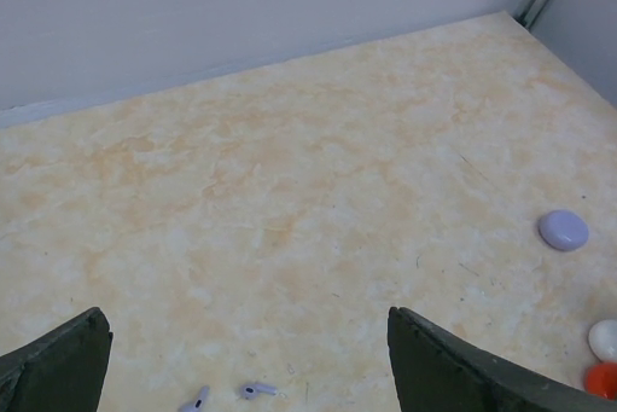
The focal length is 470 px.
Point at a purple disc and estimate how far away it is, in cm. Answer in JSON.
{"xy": [563, 228], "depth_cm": 51.5}
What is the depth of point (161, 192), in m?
0.519
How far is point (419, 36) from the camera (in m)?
0.707
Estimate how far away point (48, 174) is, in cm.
52.0
